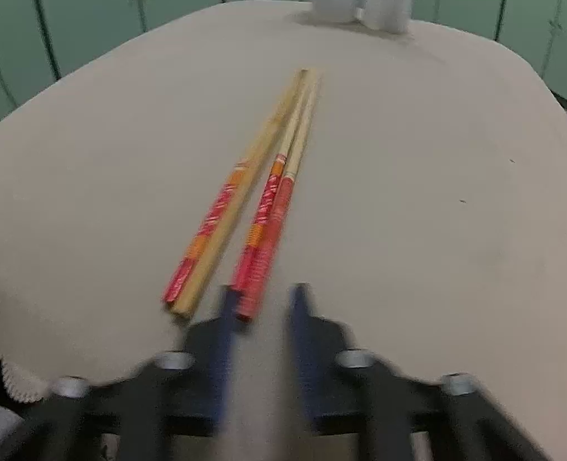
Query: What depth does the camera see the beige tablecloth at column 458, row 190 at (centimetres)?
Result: 17.9
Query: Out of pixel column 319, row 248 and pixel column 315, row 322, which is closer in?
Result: pixel column 315, row 322
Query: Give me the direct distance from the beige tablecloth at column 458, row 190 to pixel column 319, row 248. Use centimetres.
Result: 9.4
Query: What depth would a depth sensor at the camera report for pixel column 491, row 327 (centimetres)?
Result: 12.1
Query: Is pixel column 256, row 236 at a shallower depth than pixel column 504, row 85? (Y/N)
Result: Y
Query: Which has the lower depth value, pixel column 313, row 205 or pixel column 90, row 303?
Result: pixel column 90, row 303
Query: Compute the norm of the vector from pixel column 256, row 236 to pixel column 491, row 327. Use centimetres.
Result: 11.0
